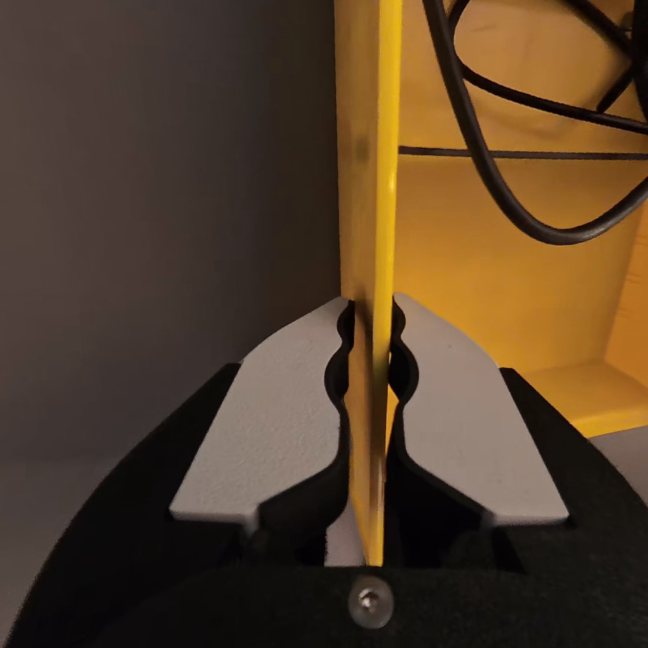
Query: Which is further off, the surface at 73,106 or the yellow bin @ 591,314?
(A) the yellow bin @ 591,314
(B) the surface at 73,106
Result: A
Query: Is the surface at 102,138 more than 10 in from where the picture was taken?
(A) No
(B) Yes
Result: A
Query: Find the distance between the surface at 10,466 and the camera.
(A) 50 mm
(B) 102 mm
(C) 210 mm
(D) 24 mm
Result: C
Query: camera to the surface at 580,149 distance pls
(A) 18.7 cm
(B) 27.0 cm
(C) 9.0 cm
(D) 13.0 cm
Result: A
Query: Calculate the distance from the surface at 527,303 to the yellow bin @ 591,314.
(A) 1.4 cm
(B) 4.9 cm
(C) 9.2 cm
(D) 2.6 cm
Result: B
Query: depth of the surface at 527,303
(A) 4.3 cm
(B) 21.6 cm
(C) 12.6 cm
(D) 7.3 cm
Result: B
